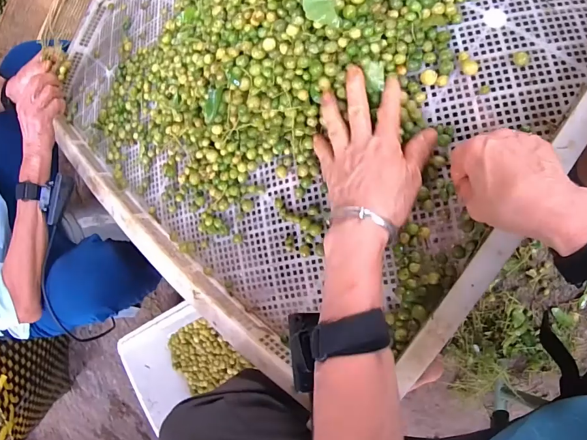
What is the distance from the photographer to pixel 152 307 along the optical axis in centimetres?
105.2

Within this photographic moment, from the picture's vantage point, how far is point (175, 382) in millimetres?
919

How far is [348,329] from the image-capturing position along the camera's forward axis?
0.937 ft

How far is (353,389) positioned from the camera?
271mm

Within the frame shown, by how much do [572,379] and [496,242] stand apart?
0.515ft

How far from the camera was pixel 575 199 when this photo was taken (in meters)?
0.206

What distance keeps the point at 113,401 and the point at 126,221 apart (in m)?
1.027

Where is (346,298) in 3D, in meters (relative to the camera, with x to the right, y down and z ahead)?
(0.040, 0.060, 0.298)

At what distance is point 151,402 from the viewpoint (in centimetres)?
83.7

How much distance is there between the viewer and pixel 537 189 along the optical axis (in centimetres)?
21.8

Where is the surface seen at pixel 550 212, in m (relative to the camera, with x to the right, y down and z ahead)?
(0.156, -0.007, 0.210)

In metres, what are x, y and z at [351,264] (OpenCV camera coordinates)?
(0.044, 0.034, 0.302)

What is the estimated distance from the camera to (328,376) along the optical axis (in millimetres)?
282

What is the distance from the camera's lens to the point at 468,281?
31.4cm
